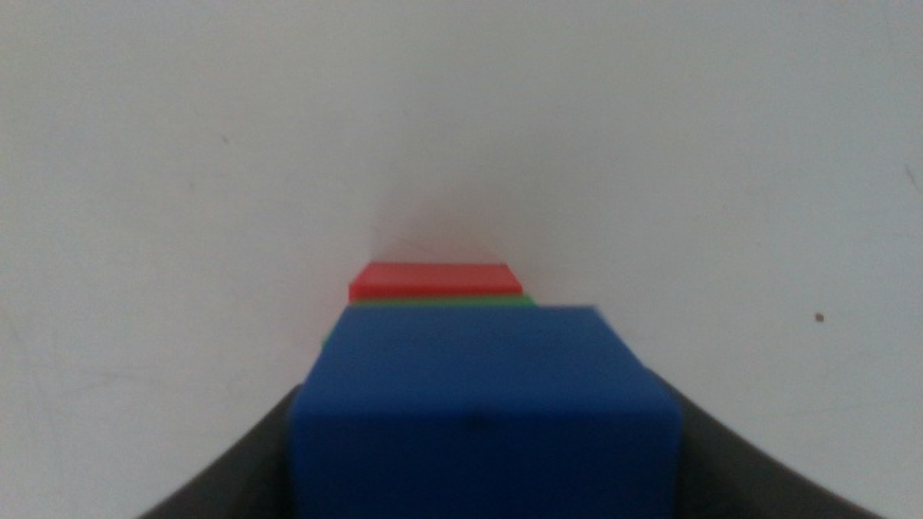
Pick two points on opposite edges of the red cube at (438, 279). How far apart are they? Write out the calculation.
True size ~ 5.5 cm
Edge pixels: (351, 283), (514, 276)
Apparent size = sqrt((514 - 351)**2 + (283 - 276)**2) = 163 px
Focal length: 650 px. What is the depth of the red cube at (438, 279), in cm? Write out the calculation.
Depth = focal length * true size / apparent size = 650 * 5.5 / 163 = 21.9 cm
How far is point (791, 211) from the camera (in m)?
0.23
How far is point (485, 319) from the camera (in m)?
0.15
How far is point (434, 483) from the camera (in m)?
0.10
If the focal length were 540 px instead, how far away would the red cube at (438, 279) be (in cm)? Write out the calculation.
Depth = focal length * true size / apparent size = 540 * 5.5 / 163 = 18.2 cm
